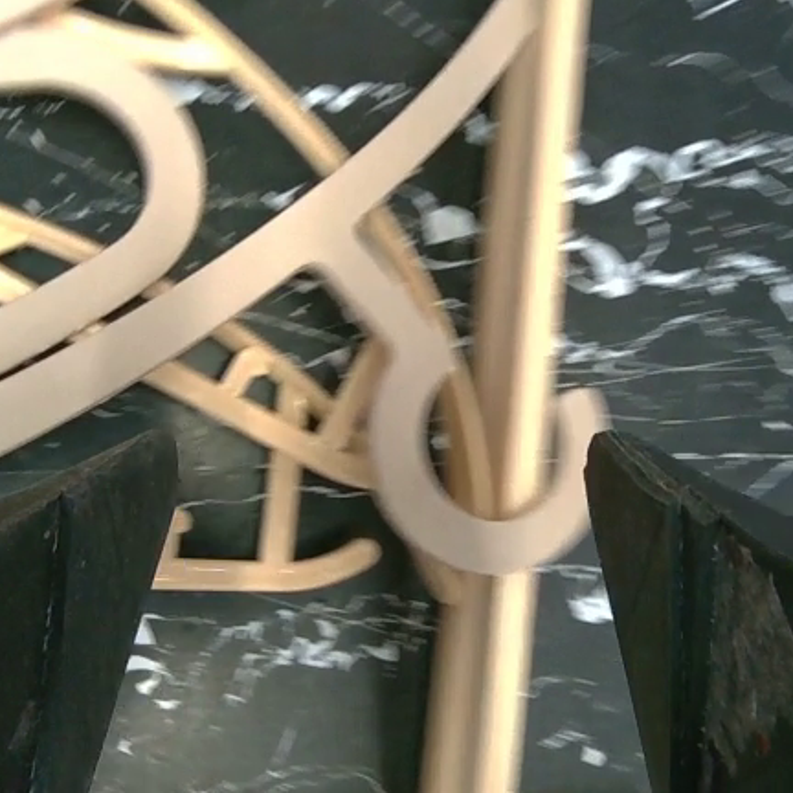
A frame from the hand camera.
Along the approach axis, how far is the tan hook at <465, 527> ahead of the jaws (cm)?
1.4 cm or so.
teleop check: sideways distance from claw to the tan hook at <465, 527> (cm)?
Something like 2.2 cm right.
